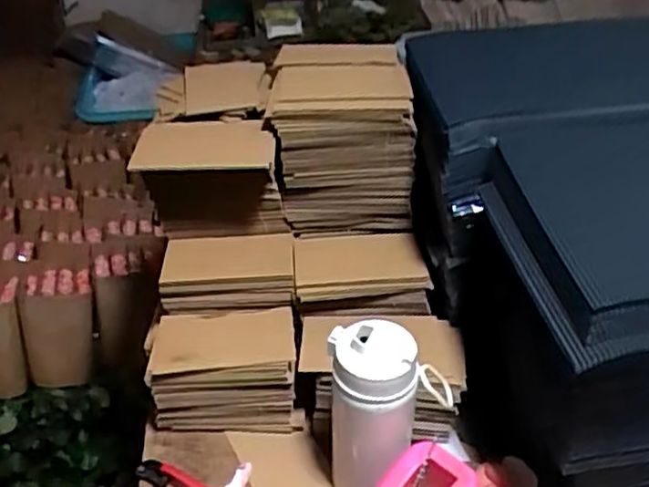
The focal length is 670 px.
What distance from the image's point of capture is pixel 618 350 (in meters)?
0.42

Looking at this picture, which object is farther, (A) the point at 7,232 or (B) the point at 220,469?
(A) the point at 7,232

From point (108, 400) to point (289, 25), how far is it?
97.8cm

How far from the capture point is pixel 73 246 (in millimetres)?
1519

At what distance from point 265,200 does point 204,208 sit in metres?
0.09

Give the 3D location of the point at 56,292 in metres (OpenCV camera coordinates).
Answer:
(-0.555, 0.101, 1.394)

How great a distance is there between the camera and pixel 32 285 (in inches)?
55.71

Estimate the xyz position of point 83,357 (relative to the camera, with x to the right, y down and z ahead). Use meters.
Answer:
(-0.565, 0.268, 1.577)

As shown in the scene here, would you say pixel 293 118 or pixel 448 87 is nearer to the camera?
pixel 293 118

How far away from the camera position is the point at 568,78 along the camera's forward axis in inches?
35.80

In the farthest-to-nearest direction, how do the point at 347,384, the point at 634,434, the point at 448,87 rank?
the point at 448,87 > the point at 347,384 > the point at 634,434

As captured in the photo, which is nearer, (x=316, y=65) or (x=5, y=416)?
(x=316, y=65)

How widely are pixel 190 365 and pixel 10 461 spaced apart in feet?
3.32

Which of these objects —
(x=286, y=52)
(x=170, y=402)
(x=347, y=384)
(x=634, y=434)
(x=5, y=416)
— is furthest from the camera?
(x=5, y=416)

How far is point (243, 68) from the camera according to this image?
828mm

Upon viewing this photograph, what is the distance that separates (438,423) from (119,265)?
3.229 feet

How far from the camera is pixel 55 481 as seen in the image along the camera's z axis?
1.48 meters

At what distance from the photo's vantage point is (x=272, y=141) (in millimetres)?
726

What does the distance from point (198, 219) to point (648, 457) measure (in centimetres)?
53.0

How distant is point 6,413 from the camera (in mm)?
1410

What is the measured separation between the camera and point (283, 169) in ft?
2.38

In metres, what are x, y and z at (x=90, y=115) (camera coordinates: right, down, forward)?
(-0.820, -0.449, 2.363)

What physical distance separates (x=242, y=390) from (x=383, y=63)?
390 mm
